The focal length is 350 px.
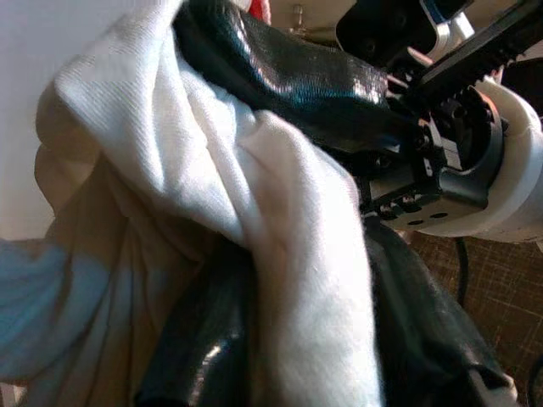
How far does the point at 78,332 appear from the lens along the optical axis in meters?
0.086

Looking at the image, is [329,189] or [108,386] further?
[108,386]

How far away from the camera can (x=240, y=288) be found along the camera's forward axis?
2.47 inches

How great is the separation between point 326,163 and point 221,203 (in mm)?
22

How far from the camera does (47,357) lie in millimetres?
85

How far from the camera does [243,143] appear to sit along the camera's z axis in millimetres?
71

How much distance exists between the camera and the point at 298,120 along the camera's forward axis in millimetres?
82

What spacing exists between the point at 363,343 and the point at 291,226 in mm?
22

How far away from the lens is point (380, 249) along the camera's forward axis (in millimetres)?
67

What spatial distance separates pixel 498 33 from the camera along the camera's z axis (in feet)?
0.288

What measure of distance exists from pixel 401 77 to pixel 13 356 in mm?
126

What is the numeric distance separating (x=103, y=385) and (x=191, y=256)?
0.038 m

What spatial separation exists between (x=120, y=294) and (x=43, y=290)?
0.019 metres

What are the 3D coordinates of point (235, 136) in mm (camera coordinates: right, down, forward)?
(-8, -14, 72)

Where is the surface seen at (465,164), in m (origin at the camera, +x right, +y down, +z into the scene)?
(0.060, -0.013, 0.108)

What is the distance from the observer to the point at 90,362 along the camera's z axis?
85mm

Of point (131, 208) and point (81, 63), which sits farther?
point (131, 208)

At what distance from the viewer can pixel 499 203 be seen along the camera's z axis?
12.2 centimetres

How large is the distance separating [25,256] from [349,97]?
3.56 inches

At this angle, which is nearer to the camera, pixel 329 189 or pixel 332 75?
pixel 329 189

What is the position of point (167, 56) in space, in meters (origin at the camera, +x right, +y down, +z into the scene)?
(-0.021, -0.029, 0.067)
